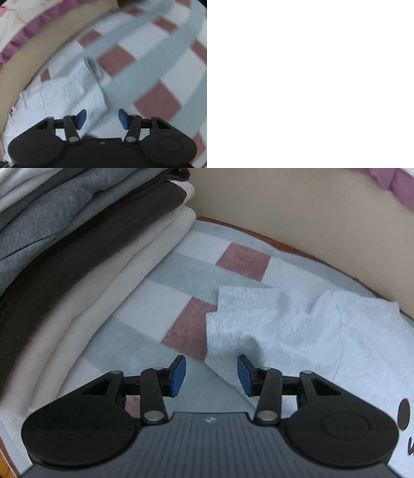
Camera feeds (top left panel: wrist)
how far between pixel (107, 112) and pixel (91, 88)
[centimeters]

~5.7 centimeters.

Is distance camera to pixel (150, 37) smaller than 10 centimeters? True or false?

False.

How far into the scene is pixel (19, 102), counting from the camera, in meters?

~0.295 meters.

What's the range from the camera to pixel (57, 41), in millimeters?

~277 millimeters.

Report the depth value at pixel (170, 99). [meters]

~0.130 meters.

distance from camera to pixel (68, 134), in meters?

~0.063 meters.

